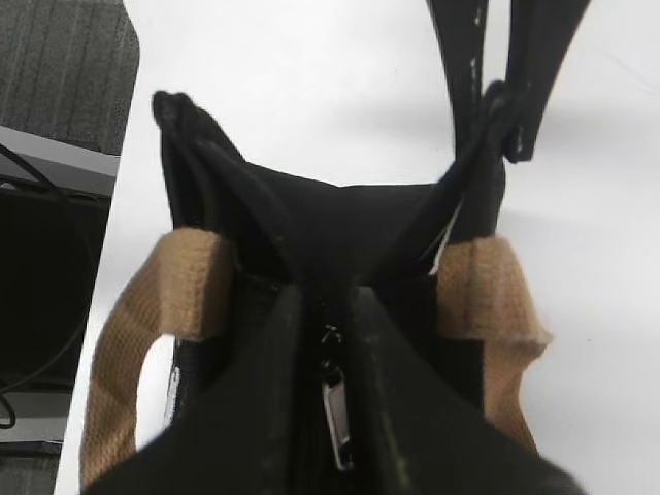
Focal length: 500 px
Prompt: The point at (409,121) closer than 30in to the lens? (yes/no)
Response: yes

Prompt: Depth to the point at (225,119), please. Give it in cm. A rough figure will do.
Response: 36cm

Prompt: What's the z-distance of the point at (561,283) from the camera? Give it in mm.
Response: 315mm

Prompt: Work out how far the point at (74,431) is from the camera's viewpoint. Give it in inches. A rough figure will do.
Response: 13in

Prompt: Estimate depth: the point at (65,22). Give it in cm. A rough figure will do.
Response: 123cm

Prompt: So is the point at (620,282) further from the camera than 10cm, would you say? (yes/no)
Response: yes

